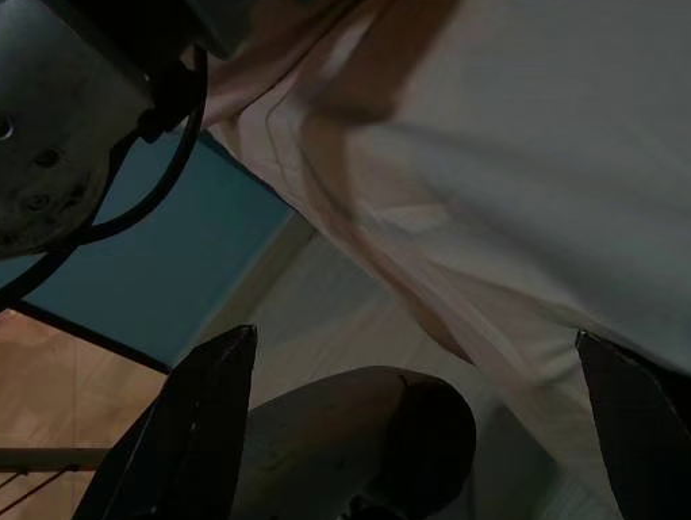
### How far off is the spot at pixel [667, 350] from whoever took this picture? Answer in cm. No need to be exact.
8 centimeters

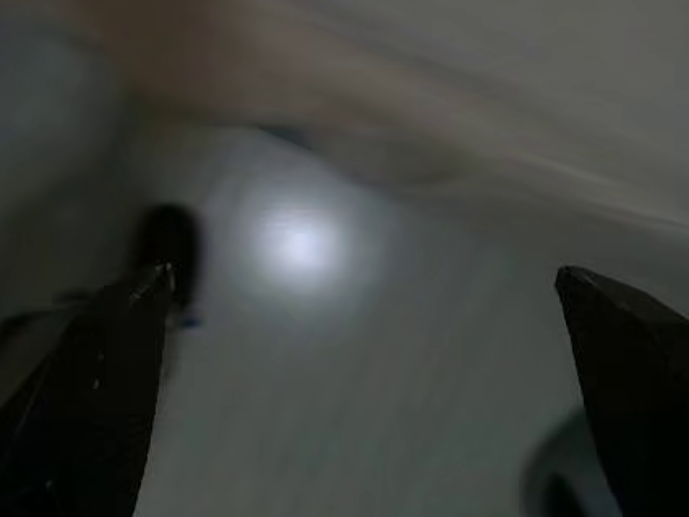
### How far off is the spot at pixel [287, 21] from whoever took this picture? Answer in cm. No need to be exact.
22 centimeters

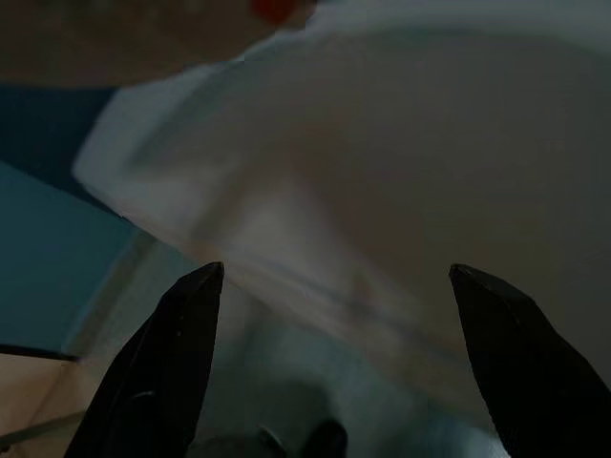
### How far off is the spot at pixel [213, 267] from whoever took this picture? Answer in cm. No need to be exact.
11 centimeters

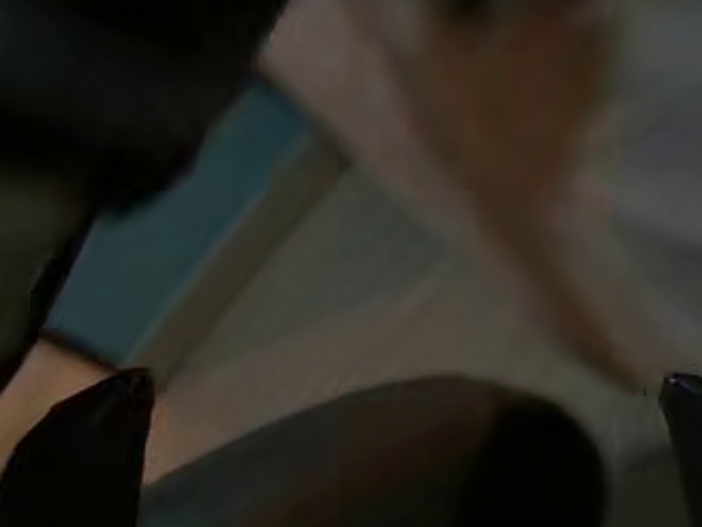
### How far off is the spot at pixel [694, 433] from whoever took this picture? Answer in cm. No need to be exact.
10 centimeters

